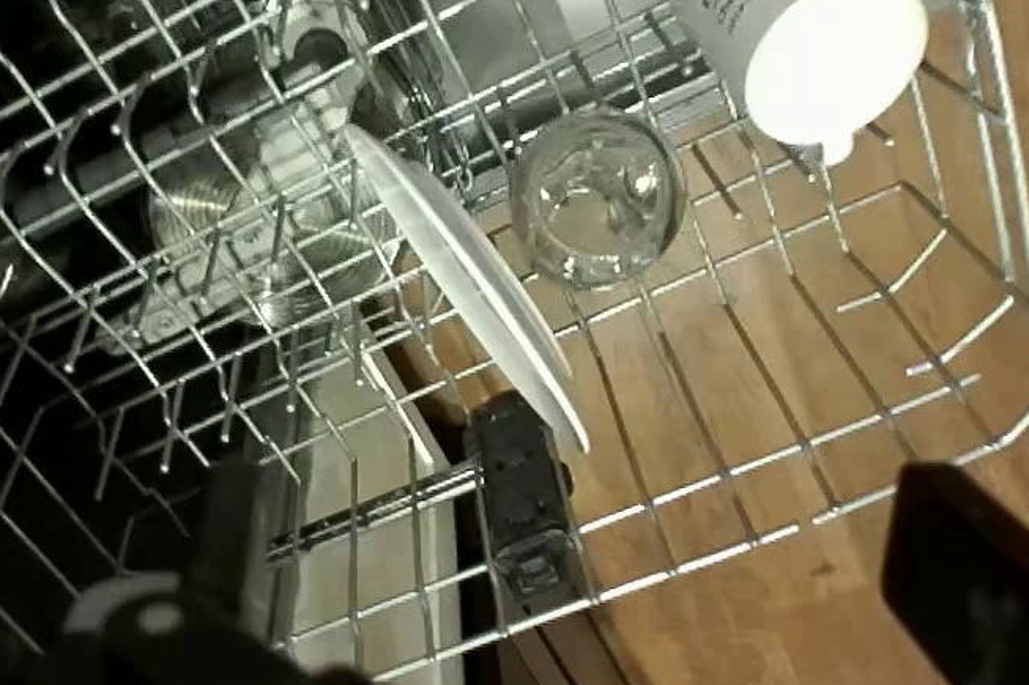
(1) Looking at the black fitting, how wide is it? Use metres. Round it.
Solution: 0.05 m
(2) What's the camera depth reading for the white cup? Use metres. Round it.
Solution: 0.50 m
